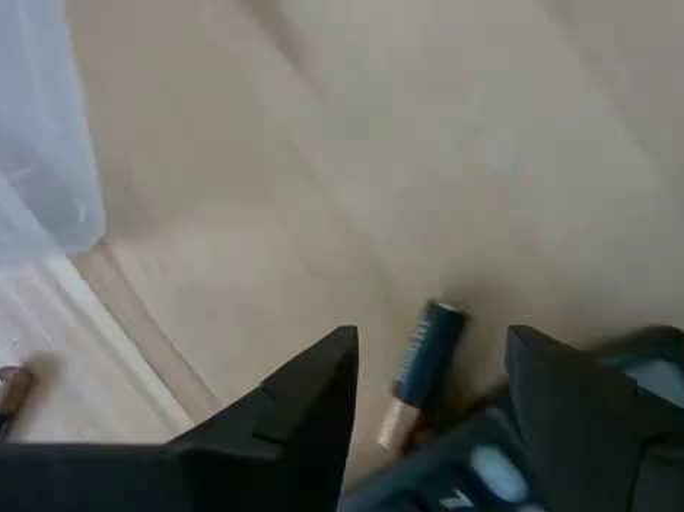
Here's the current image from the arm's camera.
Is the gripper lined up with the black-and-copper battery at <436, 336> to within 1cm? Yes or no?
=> no
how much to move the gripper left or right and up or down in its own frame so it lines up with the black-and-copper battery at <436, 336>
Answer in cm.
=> right 0.3cm, down 2.1cm
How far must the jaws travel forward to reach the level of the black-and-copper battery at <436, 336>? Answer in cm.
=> 4.4cm
